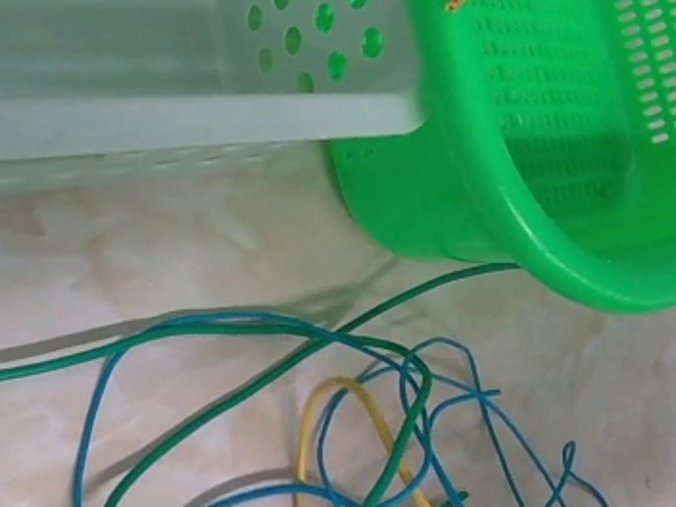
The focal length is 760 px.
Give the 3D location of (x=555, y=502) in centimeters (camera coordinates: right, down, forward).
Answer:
(9.1, 10.4, 31.5)

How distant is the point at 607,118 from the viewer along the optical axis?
15.36 inches

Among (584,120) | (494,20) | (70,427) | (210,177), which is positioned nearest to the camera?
(70,427)

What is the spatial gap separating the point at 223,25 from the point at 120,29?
37mm

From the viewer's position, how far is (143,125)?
0.484 feet

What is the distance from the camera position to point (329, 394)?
0.259 m

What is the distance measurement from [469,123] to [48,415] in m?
0.135

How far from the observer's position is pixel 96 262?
0.723ft

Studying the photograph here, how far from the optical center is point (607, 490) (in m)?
0.337

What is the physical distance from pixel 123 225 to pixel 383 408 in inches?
4.42

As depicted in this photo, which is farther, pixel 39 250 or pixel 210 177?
pixel 210 177

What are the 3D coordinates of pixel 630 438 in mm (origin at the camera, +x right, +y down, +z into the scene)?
(138, 87, 356)

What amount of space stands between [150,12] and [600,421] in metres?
0.257

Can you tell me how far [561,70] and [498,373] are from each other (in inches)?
6.29

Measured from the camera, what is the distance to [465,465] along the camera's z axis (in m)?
0.289

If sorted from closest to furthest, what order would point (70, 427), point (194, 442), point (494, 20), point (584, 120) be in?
point (70, 427) → point (194, 442) → point (494, 20) → point (584, 120)

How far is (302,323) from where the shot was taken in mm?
256

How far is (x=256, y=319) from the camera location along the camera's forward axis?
248 mm

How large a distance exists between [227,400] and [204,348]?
0.058ft

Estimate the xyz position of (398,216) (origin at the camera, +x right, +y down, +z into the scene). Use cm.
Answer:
(2.0, -1.2, 25.2)

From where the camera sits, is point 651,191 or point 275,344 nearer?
point 275,344

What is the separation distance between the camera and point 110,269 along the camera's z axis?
0.729ft
